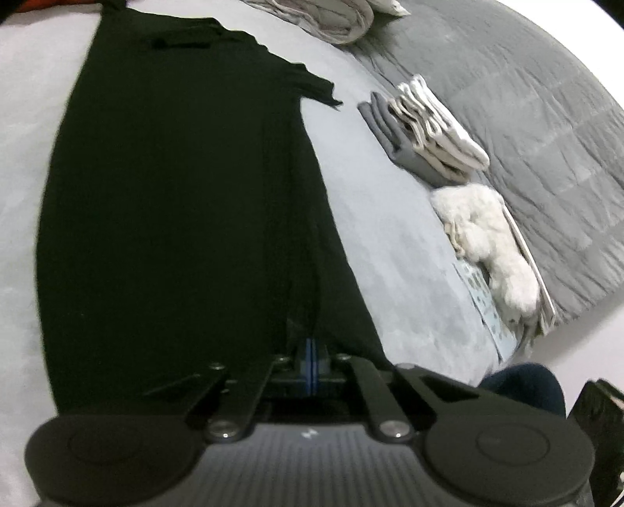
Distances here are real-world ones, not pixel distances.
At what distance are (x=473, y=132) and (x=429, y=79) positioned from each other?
0.884 feet

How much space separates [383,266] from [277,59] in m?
0.407

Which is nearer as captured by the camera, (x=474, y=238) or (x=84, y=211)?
(x=84, y=211)

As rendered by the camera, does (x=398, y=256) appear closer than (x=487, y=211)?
Yes

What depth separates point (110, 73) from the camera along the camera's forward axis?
0.174 metres

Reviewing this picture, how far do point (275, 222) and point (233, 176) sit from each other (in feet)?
0.162

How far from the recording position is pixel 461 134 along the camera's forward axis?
16.39 inches

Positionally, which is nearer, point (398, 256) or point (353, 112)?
point (398, 256)

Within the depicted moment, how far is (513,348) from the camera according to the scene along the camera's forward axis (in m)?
0.403

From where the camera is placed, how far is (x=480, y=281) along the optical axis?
41.9cm

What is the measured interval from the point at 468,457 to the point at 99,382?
0.139 meters

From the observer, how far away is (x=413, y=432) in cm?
5.9

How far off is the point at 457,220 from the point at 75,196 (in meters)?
0.500

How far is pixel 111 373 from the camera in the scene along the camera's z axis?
0.341ft

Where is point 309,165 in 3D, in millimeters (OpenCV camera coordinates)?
(0, -106, 275)

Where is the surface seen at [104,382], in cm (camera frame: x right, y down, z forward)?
(-9.2, 4.9, 10.0)

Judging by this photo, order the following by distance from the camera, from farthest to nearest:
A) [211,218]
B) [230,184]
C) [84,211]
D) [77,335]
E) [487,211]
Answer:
[487,211], [230,184], [211,218], [84,211], [77,335]

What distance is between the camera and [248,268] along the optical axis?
18.1 centimetres

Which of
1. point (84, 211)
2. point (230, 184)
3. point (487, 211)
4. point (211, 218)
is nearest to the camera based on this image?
point (84, 211)

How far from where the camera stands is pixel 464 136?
42.0 centimetres

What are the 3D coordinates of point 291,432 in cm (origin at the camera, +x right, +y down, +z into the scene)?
(-0.4, 3.8, 6.2)

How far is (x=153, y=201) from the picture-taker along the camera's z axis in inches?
6.22

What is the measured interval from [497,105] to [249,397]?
0.918m
